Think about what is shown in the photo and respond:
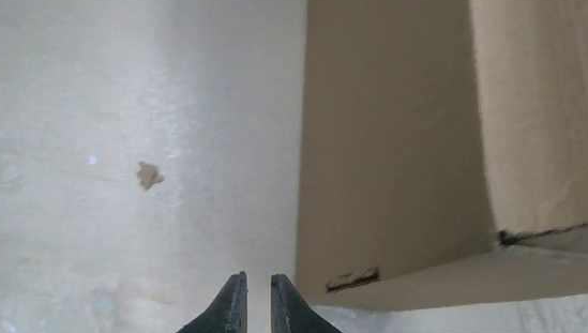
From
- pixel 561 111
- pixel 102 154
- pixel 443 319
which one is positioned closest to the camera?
pixel 561 111

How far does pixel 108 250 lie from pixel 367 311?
151 millimetres

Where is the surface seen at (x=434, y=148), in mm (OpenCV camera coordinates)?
(39, -5, 132)

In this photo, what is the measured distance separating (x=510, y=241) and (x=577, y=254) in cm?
3.1

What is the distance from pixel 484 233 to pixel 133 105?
225 mm

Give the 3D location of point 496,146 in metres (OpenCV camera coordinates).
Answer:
(0.046, -0.004, 0.108)

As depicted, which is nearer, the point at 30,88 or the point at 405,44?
the point at 405,44

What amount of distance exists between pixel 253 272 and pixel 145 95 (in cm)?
12.4

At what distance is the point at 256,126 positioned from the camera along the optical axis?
0.293 meters

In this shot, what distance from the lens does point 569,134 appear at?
112 millimetres

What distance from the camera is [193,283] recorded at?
9.86 inches

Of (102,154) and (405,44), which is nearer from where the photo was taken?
(405,44)

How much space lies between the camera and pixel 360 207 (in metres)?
0.184

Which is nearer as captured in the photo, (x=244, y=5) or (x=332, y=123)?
(x=332, y=123)

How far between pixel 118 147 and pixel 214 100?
0.066 meters

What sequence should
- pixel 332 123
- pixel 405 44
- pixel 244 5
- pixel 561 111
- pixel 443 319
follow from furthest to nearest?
pixel 244 5 > pixel 443 319 > pixel 332 123 > pixel 405 44 > pixel 561 111

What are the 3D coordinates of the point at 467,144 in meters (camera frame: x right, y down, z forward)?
(0.042, -0.005, 0.115)

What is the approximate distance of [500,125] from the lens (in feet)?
0.362

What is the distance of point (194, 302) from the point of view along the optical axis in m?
0.247

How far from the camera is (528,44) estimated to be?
0.120 metres

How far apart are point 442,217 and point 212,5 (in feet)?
0.802

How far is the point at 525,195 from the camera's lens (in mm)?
104

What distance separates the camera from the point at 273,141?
0.293m
